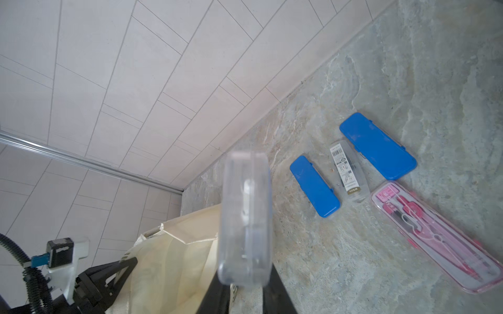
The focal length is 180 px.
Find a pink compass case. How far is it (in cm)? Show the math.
Location: (436, 239)
Opposite edges: (424, 251), (449, 223)
Span in pixels = sqrt((449 - 424)^2 + (251 - 223)^2) = 38 px
True span ≈ 5.1 cm
Depth = focal length * true span / span in pixels = 180 * 5.1 / 38 = 24.2 cm
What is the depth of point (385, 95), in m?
0.376
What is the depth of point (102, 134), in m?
0.702
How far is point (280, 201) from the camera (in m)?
0.485
